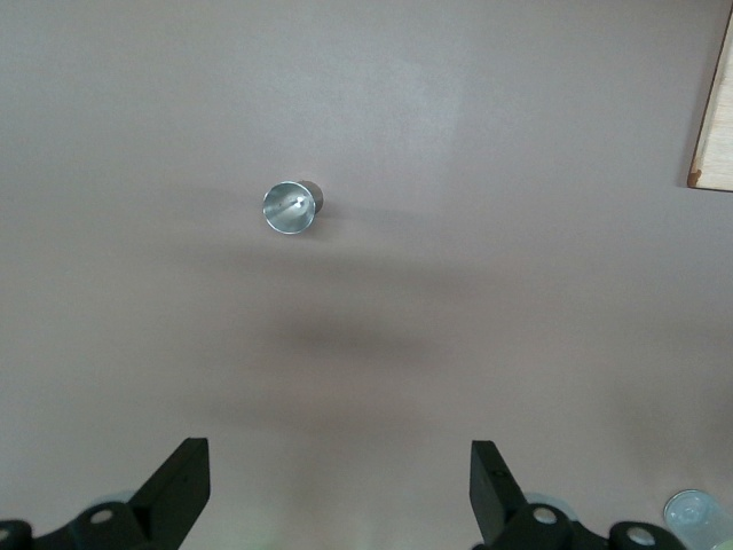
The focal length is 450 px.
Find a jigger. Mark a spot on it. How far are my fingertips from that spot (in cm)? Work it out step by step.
Where the fingertips would meet: at (342, 447), depth ≈ 16.4 cm
Jigger: at (289, 207), depth ≈ 40.9 cm
Ahead = object depth - fingertip depth = 40.9 - 16.4 = 24.5 cm
Right of the fingertips ≈ -6.5 cm
Down from the fingertips ≈ -12.8 cm
Distance = sqrt(ahead^2 + right^2 + down^2) = sqrt(24.5^2 + (-6.5)^2 + (-12.8)^2) = 28.4 cm
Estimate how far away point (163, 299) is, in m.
0.542
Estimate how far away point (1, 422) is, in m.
0.578
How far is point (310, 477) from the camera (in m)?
0.606
